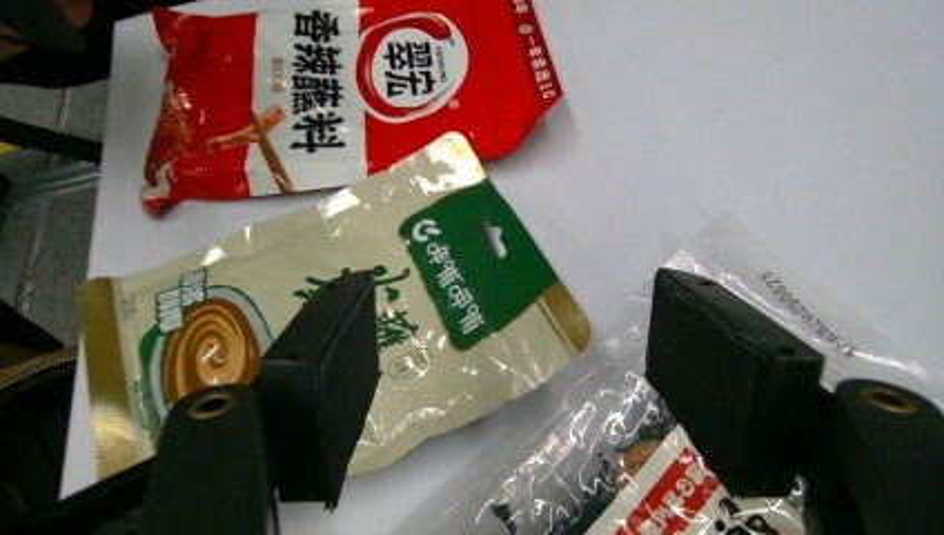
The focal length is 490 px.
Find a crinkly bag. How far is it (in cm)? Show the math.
Position in the image: (312, 92)
Opposite edges: (162, 111), (560, 94)
Size in the image = sqrt((560 - 162)**2 + (111 - 94)**2) = 398 px
Real size ~ 20.1 cm
Depth = focal length * real size / size in the image = 490 * 20.1 / 398 = 24.7 cm
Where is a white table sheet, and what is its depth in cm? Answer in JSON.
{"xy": [751, 110], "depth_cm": 24.3}
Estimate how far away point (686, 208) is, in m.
0.218
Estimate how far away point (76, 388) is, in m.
0.202
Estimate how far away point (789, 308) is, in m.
0.185
